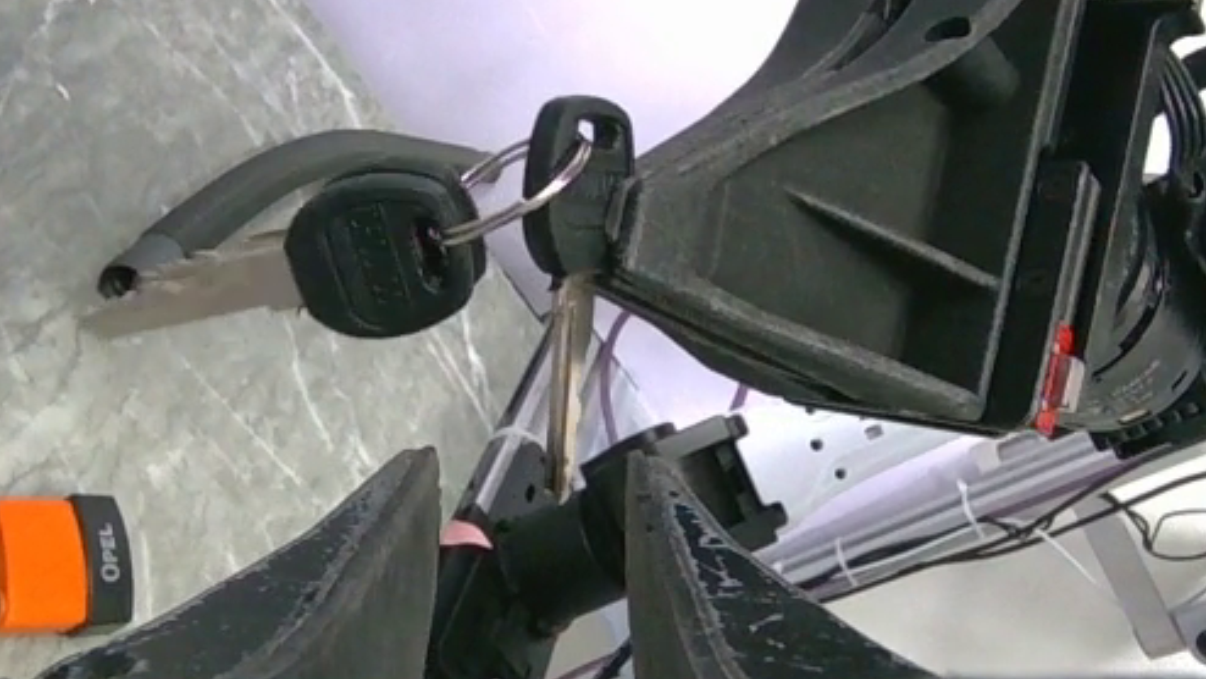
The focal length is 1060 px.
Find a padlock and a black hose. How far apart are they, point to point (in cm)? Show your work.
Padlock: pixel (47, 541), depth ≈ 33.7 cm
Black hose: pixel (299, 162), depth ≈ 56.0 cm
Offset in the image plane ≈ 16.3 cm
Depth offset = 56.0 - 33.7 = 22.3 cm
Total distance = √(offset in the image plane² + depth offset²) = √(16.3² + 22.3²) = 27.6 cm
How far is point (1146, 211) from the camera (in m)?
0.23
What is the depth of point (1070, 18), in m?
0.19
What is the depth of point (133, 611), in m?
0.35
